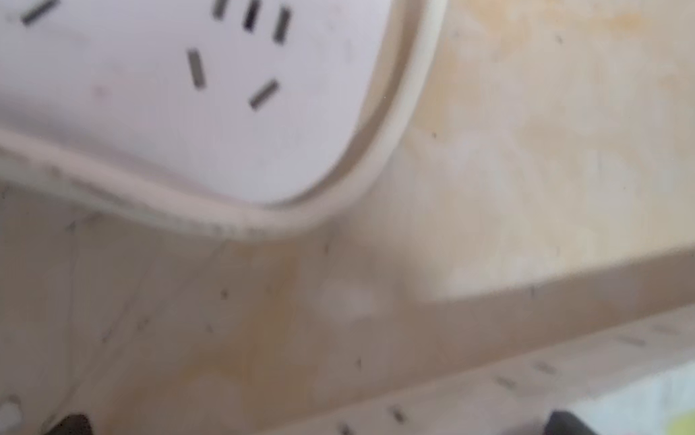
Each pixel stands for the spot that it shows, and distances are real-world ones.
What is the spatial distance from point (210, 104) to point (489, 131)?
0.09 metres

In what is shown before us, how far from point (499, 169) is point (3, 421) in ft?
0.45

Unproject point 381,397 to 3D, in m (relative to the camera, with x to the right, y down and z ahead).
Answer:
(0.008, 0.042, 0.121)

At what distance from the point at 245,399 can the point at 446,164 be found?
0.261 feet

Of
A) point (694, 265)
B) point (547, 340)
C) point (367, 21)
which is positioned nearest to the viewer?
point (367, 21)

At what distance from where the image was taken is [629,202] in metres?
0.15

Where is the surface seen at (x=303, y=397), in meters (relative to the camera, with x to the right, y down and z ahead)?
(-0.011, 0.041, 0.114)

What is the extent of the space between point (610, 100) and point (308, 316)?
12.1 cm

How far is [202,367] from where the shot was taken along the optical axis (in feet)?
0.35

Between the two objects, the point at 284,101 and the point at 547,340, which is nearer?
the point at 284,101

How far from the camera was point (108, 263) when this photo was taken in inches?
3.99

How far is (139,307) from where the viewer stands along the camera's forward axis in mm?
103

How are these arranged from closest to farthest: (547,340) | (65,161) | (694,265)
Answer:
(65,161) < (547,340) < (694,265)

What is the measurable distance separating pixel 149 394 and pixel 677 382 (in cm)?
12.4

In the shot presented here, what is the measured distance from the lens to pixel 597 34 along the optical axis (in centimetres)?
15.6

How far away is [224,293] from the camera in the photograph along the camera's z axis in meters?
0.11

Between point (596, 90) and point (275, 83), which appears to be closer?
point (275, 83)

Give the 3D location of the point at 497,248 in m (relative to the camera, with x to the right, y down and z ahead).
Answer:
(0.043, 0.008, 0.137)

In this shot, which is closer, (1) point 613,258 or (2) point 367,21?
(2) point 367,21

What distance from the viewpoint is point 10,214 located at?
0.10 meters

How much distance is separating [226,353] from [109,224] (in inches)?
1.55

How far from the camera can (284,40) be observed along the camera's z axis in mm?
91

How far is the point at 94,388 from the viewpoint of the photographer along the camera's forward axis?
10.0 cm
